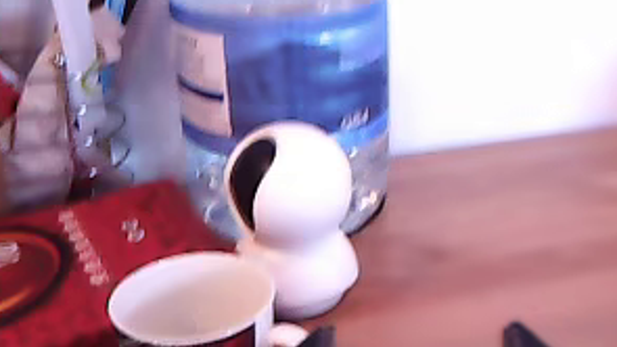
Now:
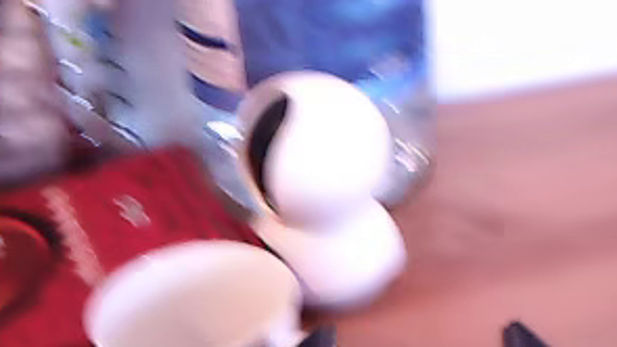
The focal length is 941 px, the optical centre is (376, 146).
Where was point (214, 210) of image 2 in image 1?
[200, 231]
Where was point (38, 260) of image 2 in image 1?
[53, 267]
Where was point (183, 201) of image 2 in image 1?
[174, 223]
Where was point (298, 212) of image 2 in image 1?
[274, 234]
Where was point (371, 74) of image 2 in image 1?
[340, 126]
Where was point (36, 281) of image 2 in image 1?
[52, 283]
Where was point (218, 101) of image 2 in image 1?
[208, 143]
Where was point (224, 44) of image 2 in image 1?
[219, 97]
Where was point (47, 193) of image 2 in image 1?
[59, 214]
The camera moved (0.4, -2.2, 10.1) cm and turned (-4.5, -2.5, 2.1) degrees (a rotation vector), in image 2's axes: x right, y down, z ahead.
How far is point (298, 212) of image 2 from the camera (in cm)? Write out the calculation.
Match in image 1: (274, 234)
Lens distortion: small
Without the rotation = (274, 234) rotated by (4.5, 2.5, -2.1) degrees = (318, 163)
Disparity in y = 163 - 212 = -49 px
Pixels from centre = 163 - 146 = 17 px
Depth = (focal length × move down - pixels from centre × move ahead) / disparity = (941 × (-2.2) - 17 × 10.1) / (-49) = (-2070.2 - 171.7) / (-49) = -2241.9 / (-49) = 45.8 cm
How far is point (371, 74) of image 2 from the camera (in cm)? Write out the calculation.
Match in image 1: (340, 126)
Lens distortion: small
Without the rotation = (340, 126) rotated by (4.5, 2.5, -2.1) degrees = (379, 52)
Disparity in y = 52 - 74 = -22 px
Pixels from centre = 52 - 146 = -94 px
Depth = (focal length × move down - pixels from centre × move ahead) / disparity = (941 × (-2.2) - (-94) × 10.1) / (-22) = (-2070.2 - (-949.4)) / (-22) = -1120.8 / (-22) = 50.9 cm
